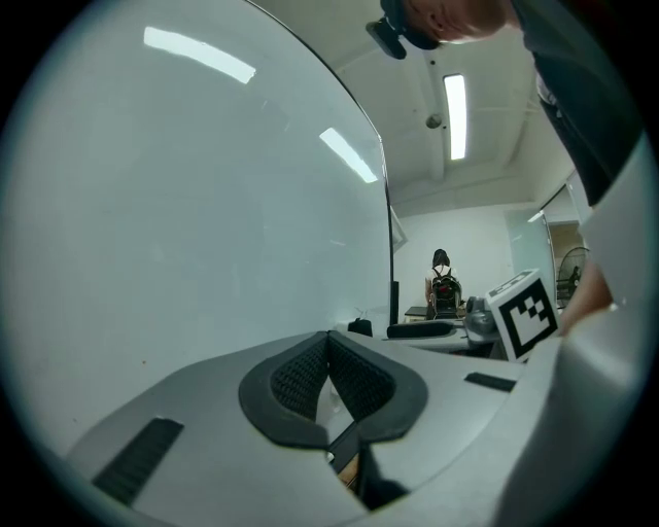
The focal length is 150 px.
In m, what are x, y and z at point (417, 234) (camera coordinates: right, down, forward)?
(1.776, -0.531, 2.844)

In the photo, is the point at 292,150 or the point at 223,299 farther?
the point at 292,150

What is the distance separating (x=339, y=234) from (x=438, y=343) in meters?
0.192

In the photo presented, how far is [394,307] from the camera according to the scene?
0.442 metres

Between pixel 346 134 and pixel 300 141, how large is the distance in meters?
0.185

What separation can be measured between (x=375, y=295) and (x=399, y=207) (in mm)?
3406

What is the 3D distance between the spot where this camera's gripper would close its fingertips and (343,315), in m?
0.135

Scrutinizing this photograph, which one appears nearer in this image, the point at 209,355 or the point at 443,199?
the point at 209,355

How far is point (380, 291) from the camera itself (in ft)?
1.240

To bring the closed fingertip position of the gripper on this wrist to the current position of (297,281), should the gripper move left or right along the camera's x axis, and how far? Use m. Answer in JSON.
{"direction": "left", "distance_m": 0.043}

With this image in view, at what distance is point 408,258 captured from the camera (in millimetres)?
2884

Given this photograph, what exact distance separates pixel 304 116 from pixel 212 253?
0.237 metres

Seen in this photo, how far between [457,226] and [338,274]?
10.819 feet

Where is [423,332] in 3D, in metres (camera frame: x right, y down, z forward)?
(0.133, 0.102, 0.187)

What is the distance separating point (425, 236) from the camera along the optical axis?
8.988 feet

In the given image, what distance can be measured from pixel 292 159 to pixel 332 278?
0.166 meters

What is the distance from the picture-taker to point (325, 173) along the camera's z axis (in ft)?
0.728

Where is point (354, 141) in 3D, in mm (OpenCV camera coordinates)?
(64, -294, 325)

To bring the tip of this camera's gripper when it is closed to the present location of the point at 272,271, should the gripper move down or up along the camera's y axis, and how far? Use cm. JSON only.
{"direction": "up", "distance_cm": 4.3}

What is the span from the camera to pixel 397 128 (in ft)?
5.870

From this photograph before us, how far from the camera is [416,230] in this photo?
9.399 feet

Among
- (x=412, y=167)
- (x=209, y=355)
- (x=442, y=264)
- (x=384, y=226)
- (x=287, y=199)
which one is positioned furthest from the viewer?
(x=412, y=167)

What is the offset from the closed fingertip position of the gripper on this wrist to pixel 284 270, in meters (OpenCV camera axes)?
(-0.053, -0.044, 0.046)

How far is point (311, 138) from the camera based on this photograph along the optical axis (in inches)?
7.75

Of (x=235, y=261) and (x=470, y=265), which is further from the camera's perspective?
(x=470, y=265)

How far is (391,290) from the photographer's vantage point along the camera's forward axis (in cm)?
44.4

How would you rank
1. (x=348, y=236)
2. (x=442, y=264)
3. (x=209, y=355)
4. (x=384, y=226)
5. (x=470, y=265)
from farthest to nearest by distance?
(x=470, y=265) → (x=442, y=264) → (x=384, y=226) → (x=348, y=236) → (x=209, y=355)
